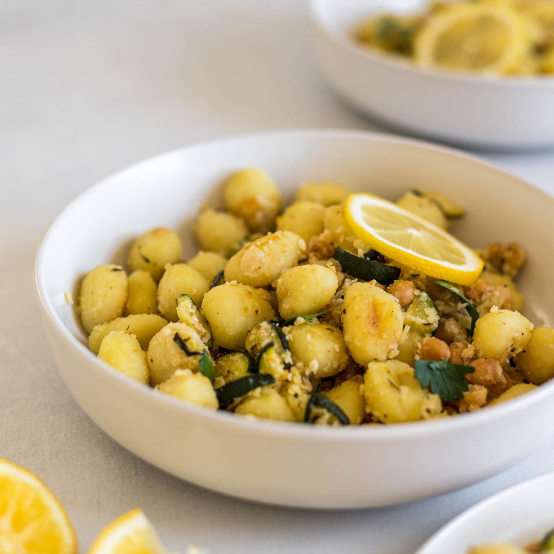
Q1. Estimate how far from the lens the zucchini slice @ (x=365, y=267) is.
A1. 36.7 centimetres

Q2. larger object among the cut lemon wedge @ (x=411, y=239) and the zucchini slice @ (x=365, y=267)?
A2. the cut lemon wedge

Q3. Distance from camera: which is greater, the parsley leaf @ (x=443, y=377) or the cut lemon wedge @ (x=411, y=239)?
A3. the cut lemon wedge

